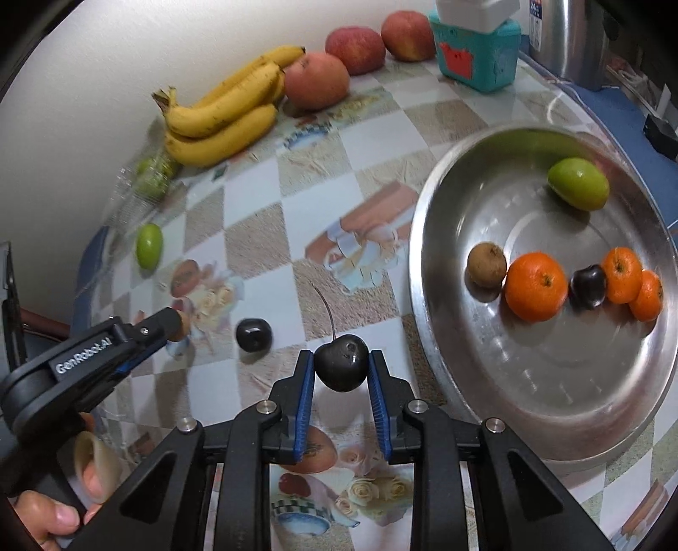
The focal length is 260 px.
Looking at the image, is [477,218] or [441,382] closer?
[441,382]

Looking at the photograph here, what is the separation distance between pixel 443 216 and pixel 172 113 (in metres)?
0.346

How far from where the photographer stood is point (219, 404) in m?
0.189

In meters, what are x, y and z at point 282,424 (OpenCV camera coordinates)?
(-0.018, 0.043, 0.074)

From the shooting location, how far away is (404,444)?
65mm

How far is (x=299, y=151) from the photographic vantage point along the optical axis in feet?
0.743

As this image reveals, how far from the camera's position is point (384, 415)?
76 millimetres

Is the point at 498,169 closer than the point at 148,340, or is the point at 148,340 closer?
the point at 148,340

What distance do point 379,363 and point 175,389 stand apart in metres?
0.220

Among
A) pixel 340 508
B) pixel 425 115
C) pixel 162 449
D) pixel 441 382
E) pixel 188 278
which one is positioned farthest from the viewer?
pixel 188 278

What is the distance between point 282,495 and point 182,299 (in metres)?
0.208

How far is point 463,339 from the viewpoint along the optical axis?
13.7 cm

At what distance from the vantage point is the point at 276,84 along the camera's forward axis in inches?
8.95

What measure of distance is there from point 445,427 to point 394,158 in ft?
0.639

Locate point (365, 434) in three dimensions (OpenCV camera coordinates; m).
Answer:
(0.018, 0.091, 0.148)

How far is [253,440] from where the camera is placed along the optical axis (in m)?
0.062

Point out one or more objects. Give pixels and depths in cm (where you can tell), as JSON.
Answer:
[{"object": "green fruit", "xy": [578, 183]}, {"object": "steel kettle", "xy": [568, 38]}, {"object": "teal box", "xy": [477, 56]}, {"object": "dark cherry", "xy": [587, 285]}, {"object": "steel tray", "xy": [551, 424]}, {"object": "brown fruit", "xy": [487, 265], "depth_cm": 12.9}]

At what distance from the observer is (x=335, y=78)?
0.199 metres
